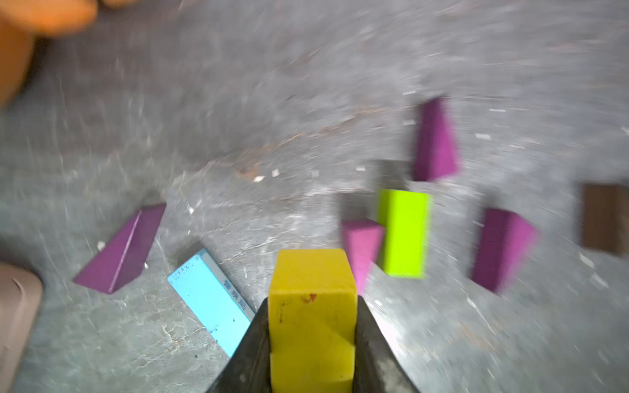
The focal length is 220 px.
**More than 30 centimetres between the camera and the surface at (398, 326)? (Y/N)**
N

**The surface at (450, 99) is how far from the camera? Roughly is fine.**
The camera is 19 centimetres from the surface at (450, 99).

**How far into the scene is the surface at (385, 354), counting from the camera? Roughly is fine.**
Approximately 7 centimetres.

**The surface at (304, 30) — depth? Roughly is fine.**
About 18 centimetres.

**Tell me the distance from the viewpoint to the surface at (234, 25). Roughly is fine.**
Close to 17 centimetres.

